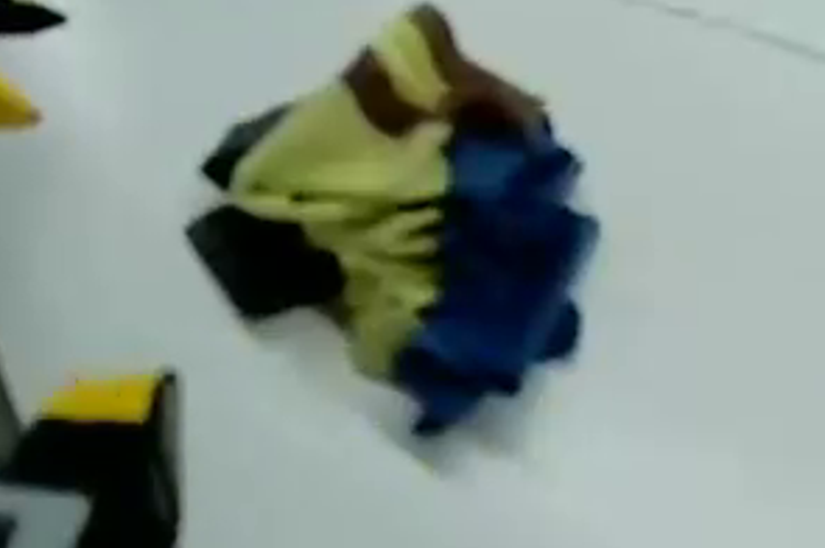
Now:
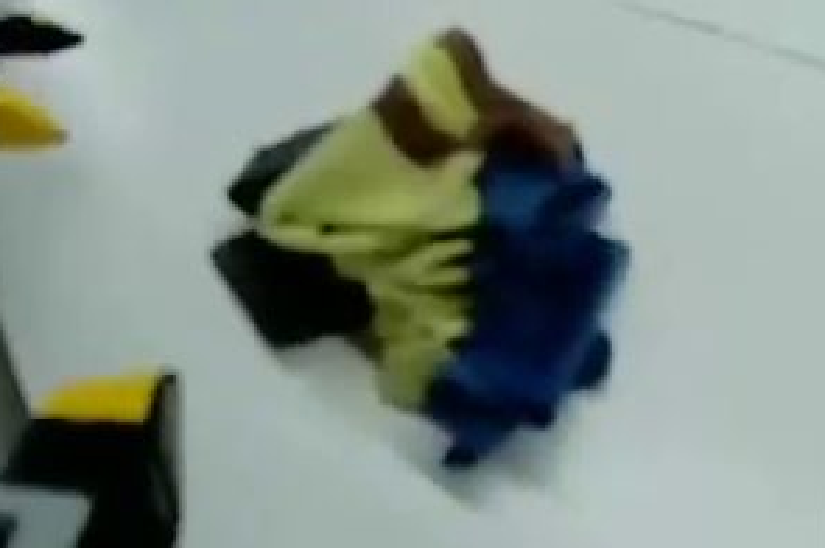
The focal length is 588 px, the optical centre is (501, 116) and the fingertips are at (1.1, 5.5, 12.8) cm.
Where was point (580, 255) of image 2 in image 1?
[551, 229]
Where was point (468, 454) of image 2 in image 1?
[438, 422]
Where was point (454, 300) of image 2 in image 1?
[423, 269]
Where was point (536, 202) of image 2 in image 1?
[505, 172]
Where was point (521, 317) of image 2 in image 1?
[489, 286]
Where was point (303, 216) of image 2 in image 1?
[274, 185]
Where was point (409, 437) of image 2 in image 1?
[381, 406]
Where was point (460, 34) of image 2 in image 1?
[430, 10]
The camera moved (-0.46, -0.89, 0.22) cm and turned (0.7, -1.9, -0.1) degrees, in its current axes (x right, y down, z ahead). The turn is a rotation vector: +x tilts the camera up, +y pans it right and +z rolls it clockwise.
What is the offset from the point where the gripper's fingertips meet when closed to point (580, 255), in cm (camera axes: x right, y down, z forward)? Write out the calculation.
Match in image 1: (551, 229)
Lens distortion: too large to triangulate
Depth by eye ≈ 24.9 cm
Right of the camera ≈ 3.4 cm
Down from the camera ≈ 6.1 cm
Offset = (right, down, depth) - fingertips = (3.4, 6.1, 24.9) - (1.1, 5.5, 12.8) = (2.3, 0.6, 12.1) cm
Is that point where the fingertips would close? no
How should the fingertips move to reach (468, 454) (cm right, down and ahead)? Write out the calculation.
Match in image 1: (438, 422)
Lens distortion: too large to triangulate
Depth by eye ≈ 17.5 cm
Right of the camera ≈ -1.1 cm
Down from the camera ≈ 11.4 cm
Offset = (right, down, depth) - fingertips = (-1.1, 11.4, 17.5) - (1.1, 5.5, 12.8) = (-2.2, 5.9, 4.7) cm
Is that point where the fingertips would close? no
